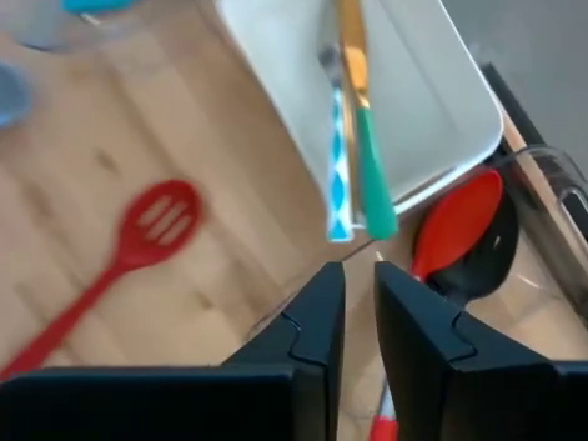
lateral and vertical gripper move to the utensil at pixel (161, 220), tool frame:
15.1cm left, then 7.0cm down
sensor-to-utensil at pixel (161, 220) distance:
34.4cm
